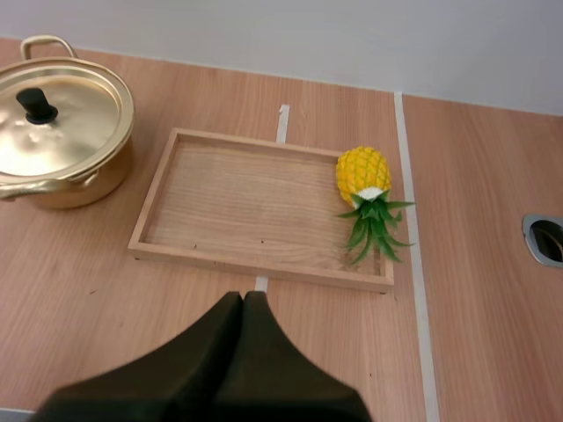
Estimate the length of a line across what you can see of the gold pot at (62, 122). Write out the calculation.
Real span ~ 18.6 cm
Opposite edges: (67, 43), (67, 208)
Span in pixels = 208 - 43 = 165 px
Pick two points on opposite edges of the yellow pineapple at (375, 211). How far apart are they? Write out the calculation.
Real span ~ 10.8 cm
Opposite edges: (371, 147), (378, 247)
Span in pixels = sqrt((378 - 371)**2 + (247 - 147)**2) = 100 px
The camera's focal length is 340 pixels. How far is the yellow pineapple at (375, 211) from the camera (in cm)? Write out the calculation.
Depth = focal length * real span / span in pixels = 340 * 10.8 / 100 = 36.7 cm
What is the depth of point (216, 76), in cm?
49.2
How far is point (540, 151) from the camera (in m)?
0.476
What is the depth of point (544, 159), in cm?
46.9
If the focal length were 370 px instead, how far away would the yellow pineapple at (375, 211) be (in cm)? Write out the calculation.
Depth = focal length * real span / span in pixels = 370 * 10.8 / 100 = 40.0 cm
